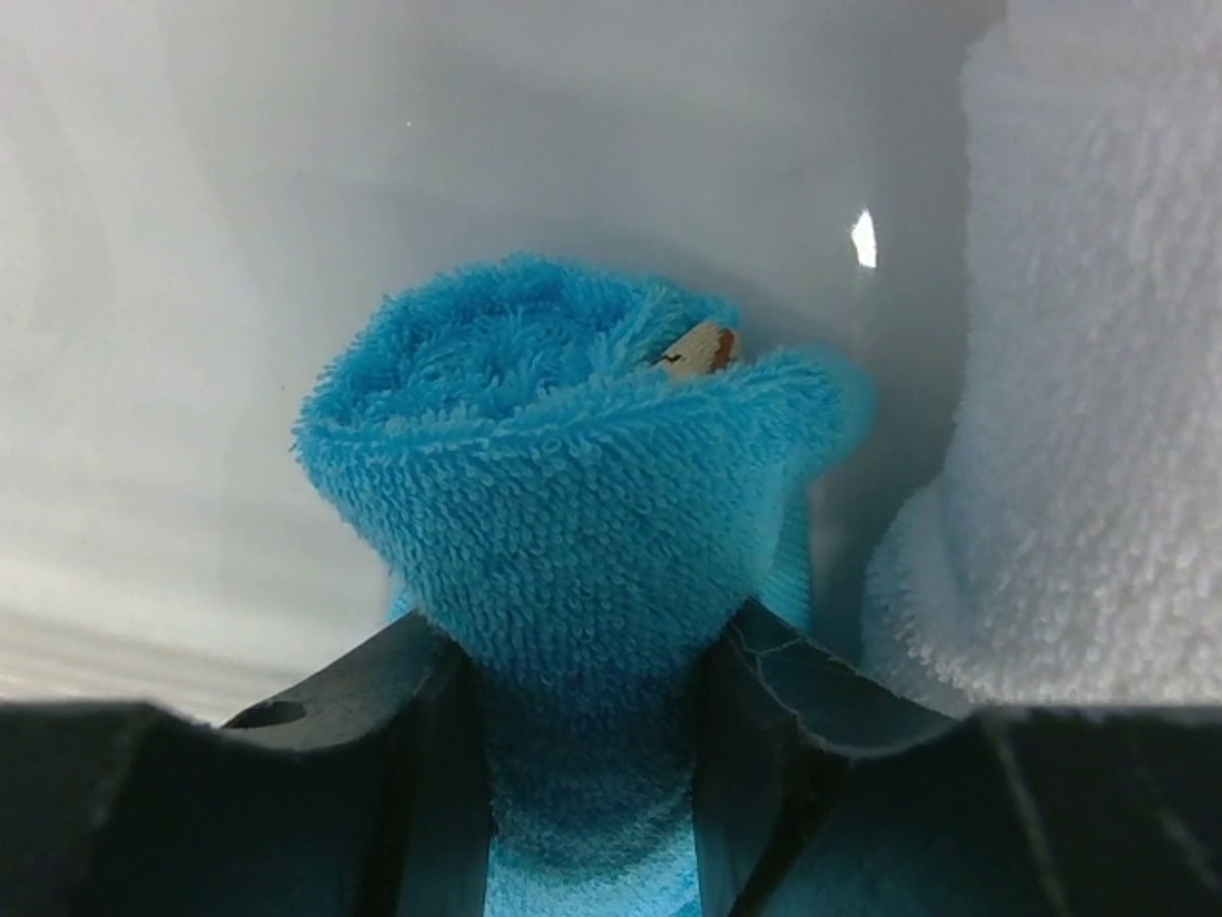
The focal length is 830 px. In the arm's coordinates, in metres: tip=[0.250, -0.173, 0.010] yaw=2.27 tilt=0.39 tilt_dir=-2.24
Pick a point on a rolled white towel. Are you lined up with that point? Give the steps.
Rolled white towel: at (1169, 383)
Spot straight below the gripper: (590, 554)
Gap right in the image ≈ 0.058 m
Gap up in the image ≈ 0.057 m
Image right, in the arm's axes = (cos(yaw), sin(yaw)) = (cos(2.27), sin(2.27)) = (-0.644, 0.765)
Image up, in the arm's axes = (-sin(yaw), cos(yaw)) = (-0.765, -0.644)
Move = gap right * image right + gap up * image up = 0.058 * (-0.644, 0.765) + 0.057 * (-0.765, -0.644) = (-0.081, 0.008) m
New position = tip + move = (0.250, -0.173) + (-0.081, 0.008) = (0.169, -0.165) m
Distance to move = sqrt((-0.081)^2 + 0.008^2) = 0.081 m
Lined up (within 0.02 m)? 0.081 >= 0.02, so no
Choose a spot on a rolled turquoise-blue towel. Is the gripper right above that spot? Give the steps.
Rolled turquoise-blue towel: at (577, 457)
Spot straight below the gripper: (590, 554)
Gap right in the image ≈ 0.003 m
Gap up in the image ≈ 0.044 m
Image right, in the arm's axes = (cos(yaw), sin(yaw)) = (cos(2.27), sin(2.27)) = (-0.644, 0.765)
Image up, in the arm's axes = (-sin(yaw), cos(yaw)) = (-0.765, -0.644)
Move = gap right * image right + gap up * image up = 0.003 * (-0.644, 0.765) + 0.044 * (-0.765, -0.644) = (-0.036, -0.026) m
New position = tip + move = (0.250, -0.173) + (-0.036, -0.026) = (0.214, -0.199) m
Distance to move = sqrt((-0.036)^2 + (-0.026)^2) = 0.044 m
Lined up (within 0.02 m)? 0.044 >= 0.02, so no
